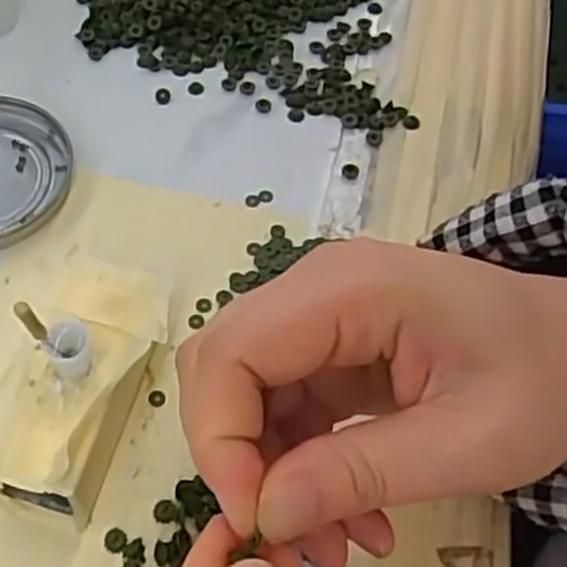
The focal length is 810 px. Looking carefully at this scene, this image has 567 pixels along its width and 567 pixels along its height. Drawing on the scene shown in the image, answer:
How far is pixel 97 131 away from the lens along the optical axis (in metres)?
0.35

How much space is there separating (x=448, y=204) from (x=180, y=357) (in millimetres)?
163

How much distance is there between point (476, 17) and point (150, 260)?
8.17 inches

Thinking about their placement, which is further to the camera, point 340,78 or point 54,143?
point 340,78

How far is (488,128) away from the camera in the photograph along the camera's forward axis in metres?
0.36

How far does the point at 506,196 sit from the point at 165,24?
194 mm

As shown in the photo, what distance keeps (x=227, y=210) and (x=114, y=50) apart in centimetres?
10.9

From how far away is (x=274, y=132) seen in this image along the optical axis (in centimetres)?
35.6

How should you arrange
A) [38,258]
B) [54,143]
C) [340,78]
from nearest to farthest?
[38,258], [54,143], [340,78]

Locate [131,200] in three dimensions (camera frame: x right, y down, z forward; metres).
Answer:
(-0.062, -0.034, 0.324)

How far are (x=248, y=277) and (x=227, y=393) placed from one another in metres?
0.13

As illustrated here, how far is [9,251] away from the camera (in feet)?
1.01

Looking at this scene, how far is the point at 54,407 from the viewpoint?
24.3 cm

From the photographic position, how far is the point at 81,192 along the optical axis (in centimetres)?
32.3

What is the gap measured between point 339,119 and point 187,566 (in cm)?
22.8

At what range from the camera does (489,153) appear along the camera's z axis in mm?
353

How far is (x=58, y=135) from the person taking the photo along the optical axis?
1.109ft

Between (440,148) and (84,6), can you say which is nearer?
(440,148)

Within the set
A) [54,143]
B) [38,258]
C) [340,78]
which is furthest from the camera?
[340,78]

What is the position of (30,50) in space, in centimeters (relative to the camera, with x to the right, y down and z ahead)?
(-12.0, -11.1, 36.9)

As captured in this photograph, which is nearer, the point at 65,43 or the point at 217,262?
the point at 217,262

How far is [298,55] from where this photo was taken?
0.38 metres

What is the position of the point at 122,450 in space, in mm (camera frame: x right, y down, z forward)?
(-54, 56, 270)
